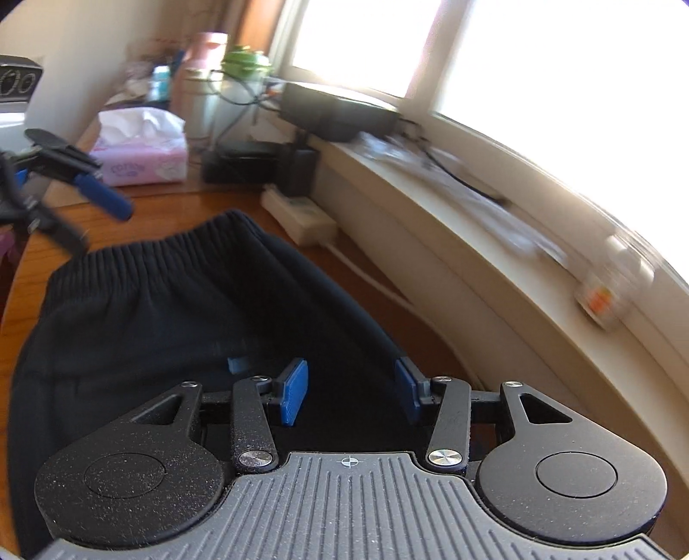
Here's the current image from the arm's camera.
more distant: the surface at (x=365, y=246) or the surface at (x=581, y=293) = surface at (x=365, y=246)
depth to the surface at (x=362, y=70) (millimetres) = 588
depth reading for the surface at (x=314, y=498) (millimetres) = 46
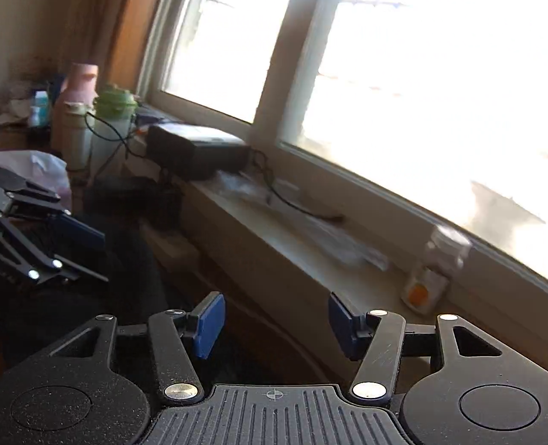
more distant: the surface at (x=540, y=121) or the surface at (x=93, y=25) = surface at (x=93, y=25)
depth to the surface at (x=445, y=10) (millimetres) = 321
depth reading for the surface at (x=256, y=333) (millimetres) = 345
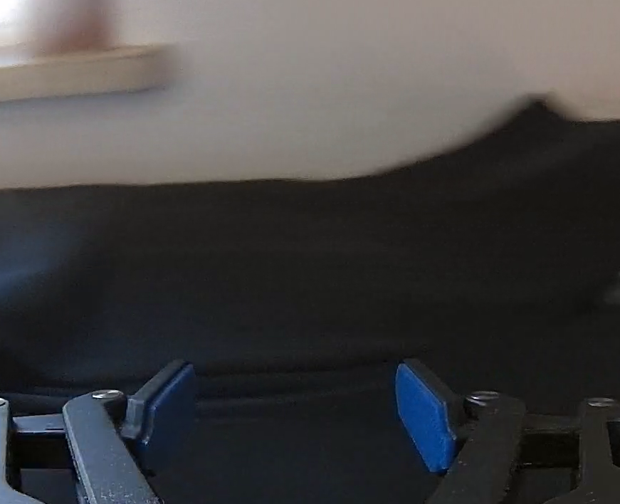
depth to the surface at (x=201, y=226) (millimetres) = 315
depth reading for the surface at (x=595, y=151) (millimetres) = 280
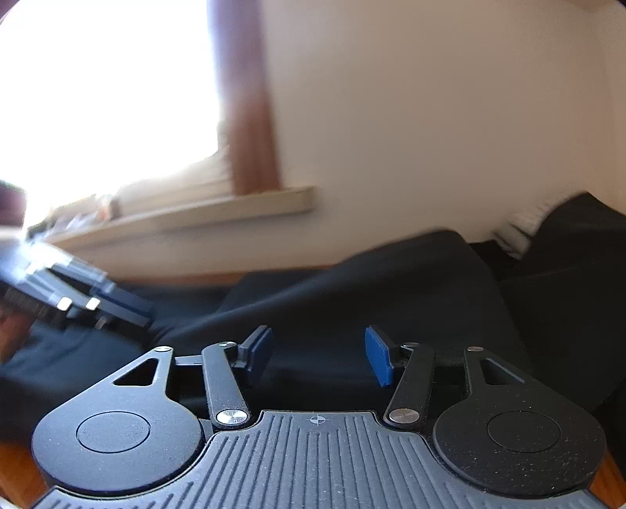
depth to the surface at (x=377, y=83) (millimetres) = 354
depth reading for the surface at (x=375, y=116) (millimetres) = 372
